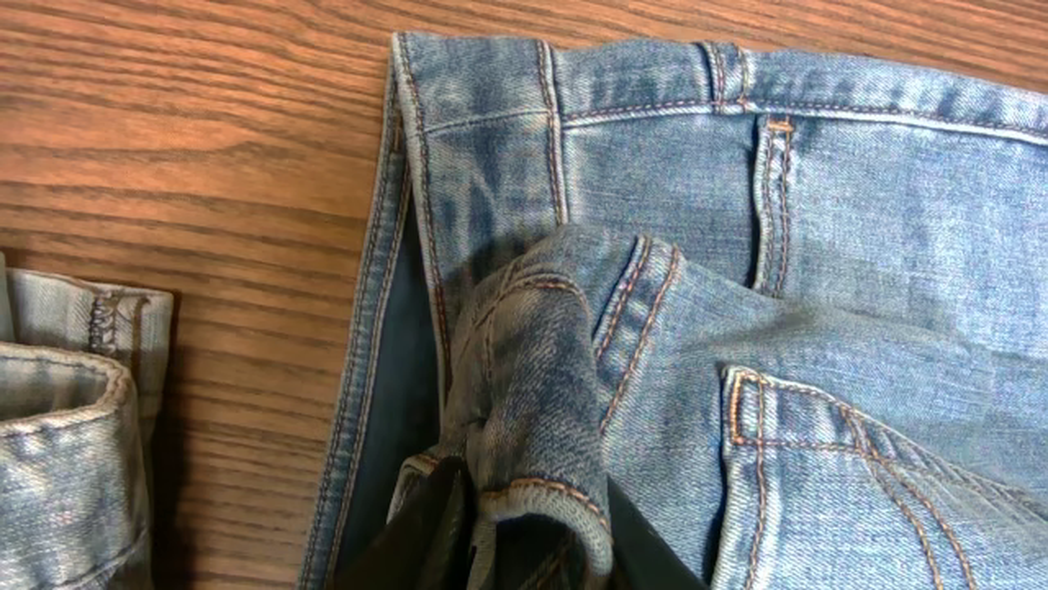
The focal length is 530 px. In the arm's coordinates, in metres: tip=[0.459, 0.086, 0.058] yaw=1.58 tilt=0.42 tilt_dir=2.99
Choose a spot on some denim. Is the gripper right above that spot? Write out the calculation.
Denim: pixel (85, 346)
Where the gripper would land: (508, 400)
Gap right in the image ~ -0.111 m
Gap up in the image ~ 0.018 m
Image right, in the arm's axes = (cos(yaw), sin(yaw)) = (cos(1.58), sin(1.58)) = (-0.009, 1.000)
Image up, in the arm's axes = (-sin(yaw), cos(yaw)) = (-1.000, -0.009)
Move = gap right * image right + gap up * image up = -0.111 * (-0.009, 1.000) + 0.018 * (-1.000, -0.009) = (-0.017, -0.111) m
Target = tip + move = (0.459, 0.086) + (-0.017, -0.111) = (0.442, -0.025) m
Length of the move = sqrt((-0.017)**2 + (-0.111)**2) = 0.112 m
Lined up (within 0.02 m)? 0.112 >= 0.02, so no
